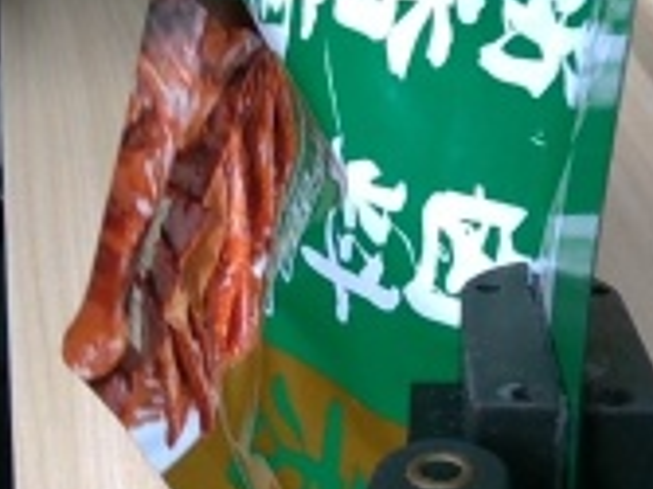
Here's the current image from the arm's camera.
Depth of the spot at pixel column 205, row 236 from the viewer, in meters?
Around 0.195 m
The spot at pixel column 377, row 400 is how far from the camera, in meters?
Around 0.145 m
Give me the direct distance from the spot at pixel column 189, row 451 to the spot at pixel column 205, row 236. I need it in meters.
Around 0.049 m
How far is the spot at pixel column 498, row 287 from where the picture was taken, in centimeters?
Around 10.0 cm
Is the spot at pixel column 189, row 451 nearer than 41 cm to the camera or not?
Yes
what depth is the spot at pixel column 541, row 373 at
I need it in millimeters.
Around 79 mm
